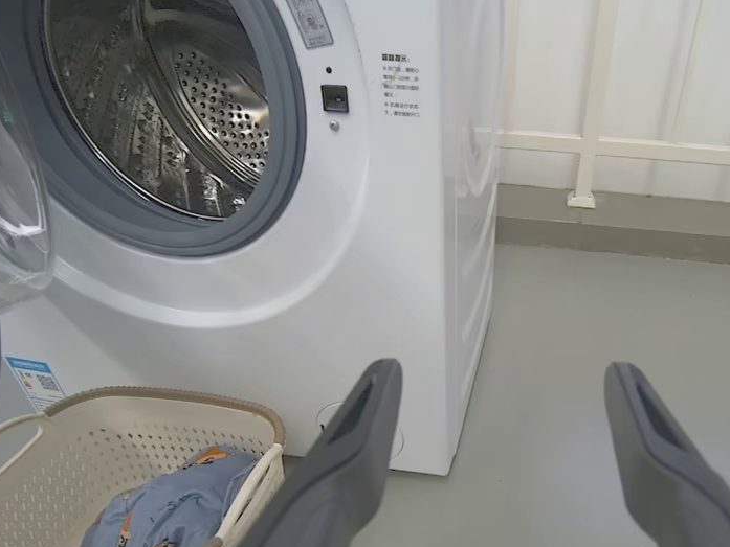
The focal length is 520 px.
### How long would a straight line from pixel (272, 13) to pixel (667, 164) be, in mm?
1120 mm or so.

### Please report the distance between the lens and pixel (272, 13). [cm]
About 43.2 cm from the camera.

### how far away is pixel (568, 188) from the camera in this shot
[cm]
It's 126.8 cm away.

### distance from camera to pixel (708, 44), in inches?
Somewhere near 39.3 in.

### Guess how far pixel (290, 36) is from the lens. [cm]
About 43.5 cm from the camera.

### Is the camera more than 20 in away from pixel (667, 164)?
Yes.

